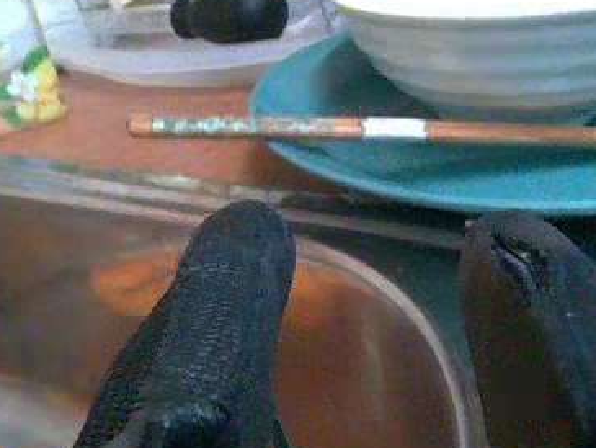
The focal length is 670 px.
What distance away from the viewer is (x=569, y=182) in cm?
23.6

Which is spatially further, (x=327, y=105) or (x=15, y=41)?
(x=15, y=41)

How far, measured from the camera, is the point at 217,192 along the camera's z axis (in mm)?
284

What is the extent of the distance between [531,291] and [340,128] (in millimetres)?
168

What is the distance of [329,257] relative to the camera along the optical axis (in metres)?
0.237

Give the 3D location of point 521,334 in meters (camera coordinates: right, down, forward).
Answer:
(0.025, 0.012, 0.075)

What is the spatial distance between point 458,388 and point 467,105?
0.118 m

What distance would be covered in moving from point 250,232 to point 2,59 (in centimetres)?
35.8

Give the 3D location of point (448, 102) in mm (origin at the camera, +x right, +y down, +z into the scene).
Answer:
(59, -48, 255)

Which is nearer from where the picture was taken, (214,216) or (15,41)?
(214,216)

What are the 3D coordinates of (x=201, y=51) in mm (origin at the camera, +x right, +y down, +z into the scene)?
(-62, -110, 420)

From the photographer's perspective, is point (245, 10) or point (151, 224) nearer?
point (151, 224)

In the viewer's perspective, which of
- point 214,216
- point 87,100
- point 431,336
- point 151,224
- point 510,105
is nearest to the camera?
point 214,216

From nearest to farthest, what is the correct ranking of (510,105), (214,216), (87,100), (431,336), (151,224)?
(214,216), (431,336), (510,105), (151,224), (87,100)

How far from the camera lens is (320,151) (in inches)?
9.98

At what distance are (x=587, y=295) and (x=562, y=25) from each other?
6.23 inches

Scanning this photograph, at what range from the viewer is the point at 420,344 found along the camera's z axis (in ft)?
0.652

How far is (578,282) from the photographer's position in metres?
0.076

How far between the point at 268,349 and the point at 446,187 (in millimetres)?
180

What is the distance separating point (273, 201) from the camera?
0.269m

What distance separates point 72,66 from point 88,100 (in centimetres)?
4.6

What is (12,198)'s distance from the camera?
1.081 ft

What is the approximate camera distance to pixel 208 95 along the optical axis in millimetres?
425
